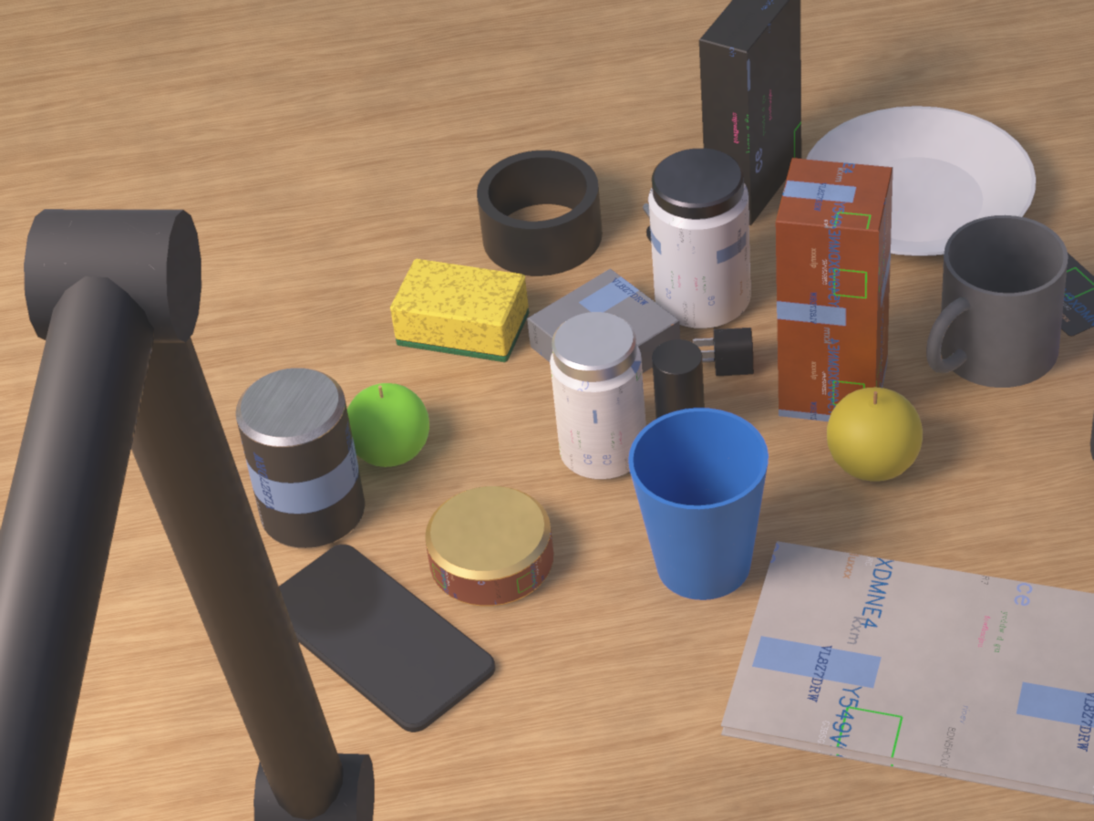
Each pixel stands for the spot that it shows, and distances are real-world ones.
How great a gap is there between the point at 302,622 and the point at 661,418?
27.6 cm

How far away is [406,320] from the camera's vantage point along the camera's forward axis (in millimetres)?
1797

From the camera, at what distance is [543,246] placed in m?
1.843

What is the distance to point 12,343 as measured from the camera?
1857 millimetres

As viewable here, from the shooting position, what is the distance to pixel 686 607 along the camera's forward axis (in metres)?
1.619

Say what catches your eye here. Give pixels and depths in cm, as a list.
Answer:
- plate [935,170]: 190.9 cm
- phone [383,639]: 161.0 cm

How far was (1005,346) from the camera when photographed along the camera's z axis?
67.37 inches

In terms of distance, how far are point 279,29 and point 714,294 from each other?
1.805 ft

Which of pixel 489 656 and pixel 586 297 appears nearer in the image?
pixel 489 656

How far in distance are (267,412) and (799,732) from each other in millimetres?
410

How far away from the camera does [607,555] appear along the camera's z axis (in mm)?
1657

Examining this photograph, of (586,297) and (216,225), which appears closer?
(586,297)

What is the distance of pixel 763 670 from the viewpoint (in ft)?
5.130

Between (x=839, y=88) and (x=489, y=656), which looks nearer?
(x=489, y=656)

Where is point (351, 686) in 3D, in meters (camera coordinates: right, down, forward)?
(-0.128, 0.181, 1.594)

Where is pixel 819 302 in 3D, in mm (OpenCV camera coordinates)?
(185, -73, 1650)

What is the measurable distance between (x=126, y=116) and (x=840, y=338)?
70.0 cm

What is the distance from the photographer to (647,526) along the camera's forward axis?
1.593 meters
